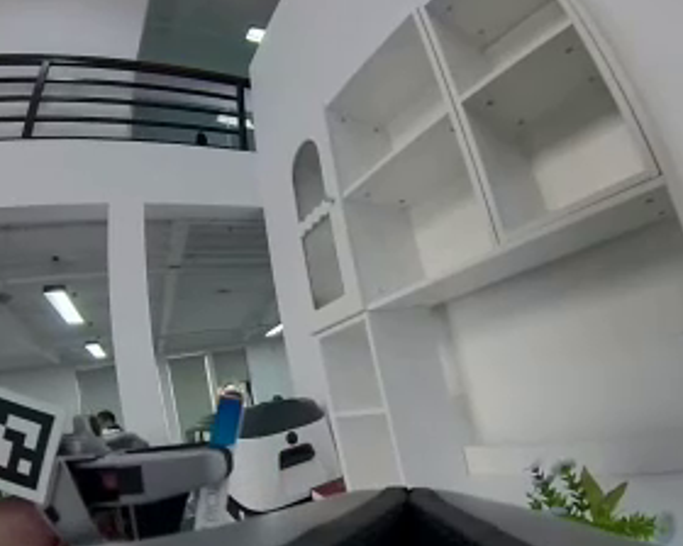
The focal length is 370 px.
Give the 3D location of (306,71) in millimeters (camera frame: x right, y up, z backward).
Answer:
(-218, 1104, -1949)

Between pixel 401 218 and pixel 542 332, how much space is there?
53.9 centimetres

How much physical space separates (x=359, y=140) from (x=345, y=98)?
13.4 cm

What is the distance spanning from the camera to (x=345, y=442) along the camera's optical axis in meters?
1.04

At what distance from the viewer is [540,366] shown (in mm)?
795

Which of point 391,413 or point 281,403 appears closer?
point 391,413

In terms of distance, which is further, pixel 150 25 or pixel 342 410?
pixel 150 25

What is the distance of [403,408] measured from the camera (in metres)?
0.87

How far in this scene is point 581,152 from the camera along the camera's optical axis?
2.270 ft

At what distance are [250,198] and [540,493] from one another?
8.178 feet

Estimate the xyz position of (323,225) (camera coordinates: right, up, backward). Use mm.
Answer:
(-54, 139, -1087)

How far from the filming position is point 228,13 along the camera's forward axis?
380.3cm

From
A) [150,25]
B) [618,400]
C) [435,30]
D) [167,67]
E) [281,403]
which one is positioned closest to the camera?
[618,400]

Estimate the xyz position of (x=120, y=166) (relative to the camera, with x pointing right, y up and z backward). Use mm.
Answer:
(-1400, 679, -2219)

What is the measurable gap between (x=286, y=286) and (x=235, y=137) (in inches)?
61.19

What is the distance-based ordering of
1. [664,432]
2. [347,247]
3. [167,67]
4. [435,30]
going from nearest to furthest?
1. [664,432]
2. [435,30]
3. [347,247]
4. [167,67]

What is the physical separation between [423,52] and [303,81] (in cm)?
121.2

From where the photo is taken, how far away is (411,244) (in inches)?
43.27

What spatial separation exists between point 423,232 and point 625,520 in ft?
3.01

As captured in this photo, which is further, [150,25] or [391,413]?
[150,25]

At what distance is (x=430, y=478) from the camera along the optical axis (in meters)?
0.83

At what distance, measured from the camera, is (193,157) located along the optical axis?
2.46 m

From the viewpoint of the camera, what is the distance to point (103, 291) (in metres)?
3.78
